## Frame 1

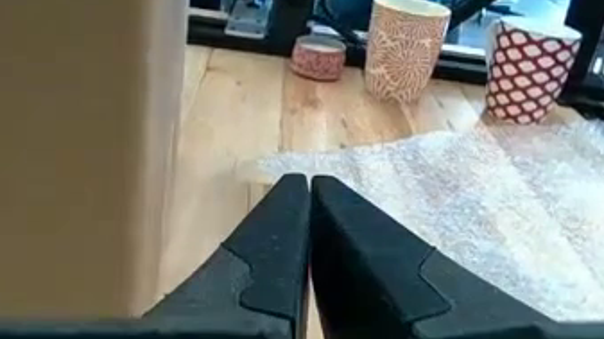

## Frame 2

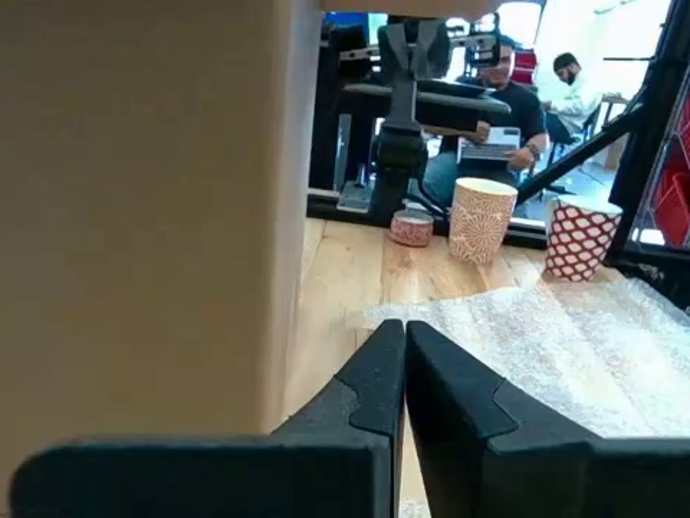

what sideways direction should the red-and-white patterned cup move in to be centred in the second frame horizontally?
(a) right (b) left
b
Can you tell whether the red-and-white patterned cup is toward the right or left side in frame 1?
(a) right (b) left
a
